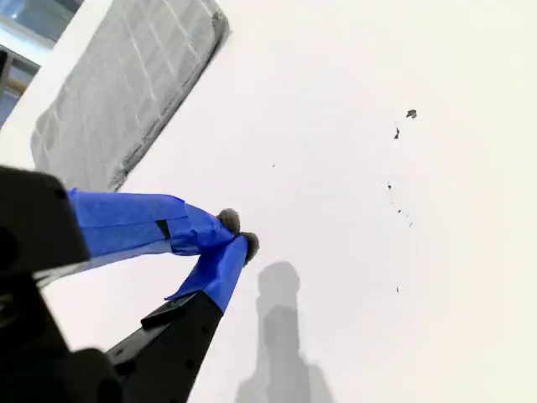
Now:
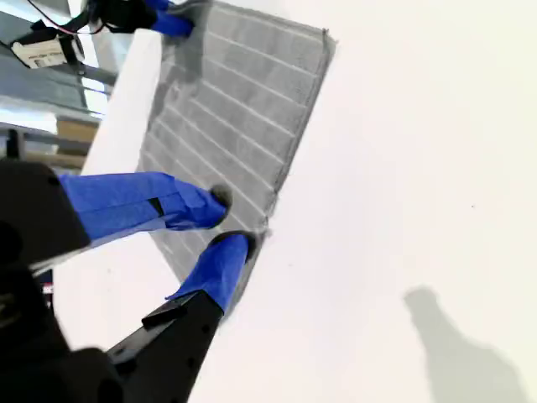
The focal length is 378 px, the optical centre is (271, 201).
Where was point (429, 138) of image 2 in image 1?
[266, 81]
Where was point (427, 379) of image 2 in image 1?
hidden
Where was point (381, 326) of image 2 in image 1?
[161, 277]
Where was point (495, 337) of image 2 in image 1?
[242, 303]
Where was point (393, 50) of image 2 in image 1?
out of view
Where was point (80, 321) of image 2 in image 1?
out of view
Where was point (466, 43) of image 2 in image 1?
out of view
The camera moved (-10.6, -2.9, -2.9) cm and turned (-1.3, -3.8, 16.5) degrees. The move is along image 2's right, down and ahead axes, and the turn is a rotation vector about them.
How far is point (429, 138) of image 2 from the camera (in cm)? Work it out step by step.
Match in image 1: (266, 81)
Lens distortion: small
Without the rotation = (266, 81) rotated by (1.3, 3.8, -16.5) degrees = (255, 75)
Disparity in x = 255 - 429 = -174 px
Pixels from centre = 255 - 271 = -16 px
Depth = (focal length * move right - pixels from centre * move ahead) / disparity = (378 * (-10.6) - (-16) * (-2.9)) / (-174) = (-4006.8 - 46.4) / (-174) = -4053.2 / (-174) = 23.3 cm
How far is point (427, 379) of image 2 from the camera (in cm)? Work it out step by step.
Match in image 1: hidden, so can't triangulate
Depth ≈ 22.3 cm
